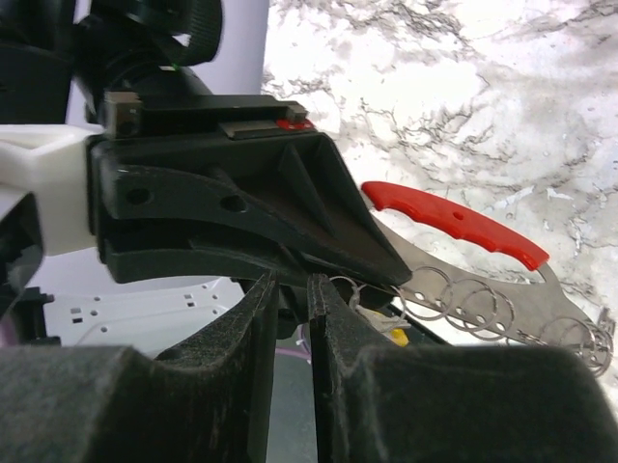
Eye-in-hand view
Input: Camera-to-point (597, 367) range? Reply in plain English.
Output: Looks like 0.17 metres.
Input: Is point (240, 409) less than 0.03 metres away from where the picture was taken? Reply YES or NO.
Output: NO
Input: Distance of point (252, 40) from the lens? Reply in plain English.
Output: Its depth is about 0.64 metres.
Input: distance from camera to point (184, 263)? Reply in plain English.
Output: The depth is 0.16 metres.
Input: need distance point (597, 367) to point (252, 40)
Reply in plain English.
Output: Looks like 0.65 metres.
